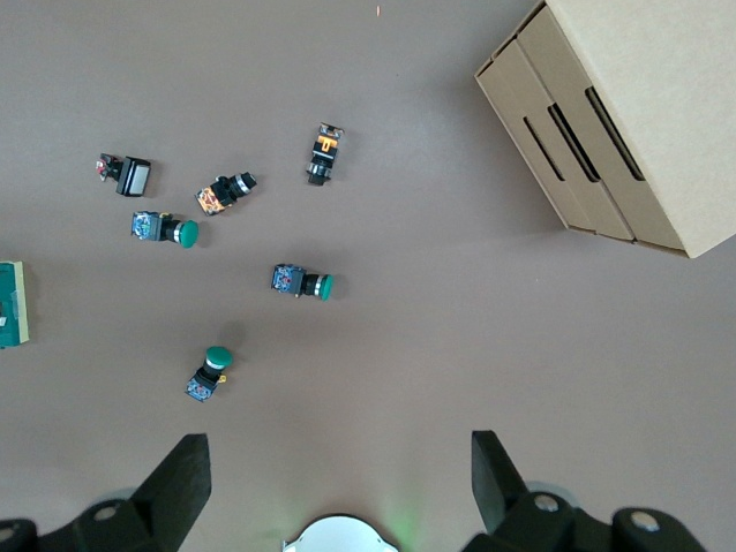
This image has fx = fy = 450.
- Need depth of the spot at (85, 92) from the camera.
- 58.4 cm
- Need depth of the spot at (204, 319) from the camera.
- 64.5 cm
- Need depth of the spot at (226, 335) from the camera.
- 64.9 cm
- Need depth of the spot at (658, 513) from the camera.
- 9.7 cm
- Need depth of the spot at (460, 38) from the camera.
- 56.3 cm
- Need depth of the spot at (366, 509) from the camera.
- 70.5 cm
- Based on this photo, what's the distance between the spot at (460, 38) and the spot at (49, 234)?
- 61.8 cm
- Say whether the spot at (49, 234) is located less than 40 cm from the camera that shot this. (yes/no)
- no
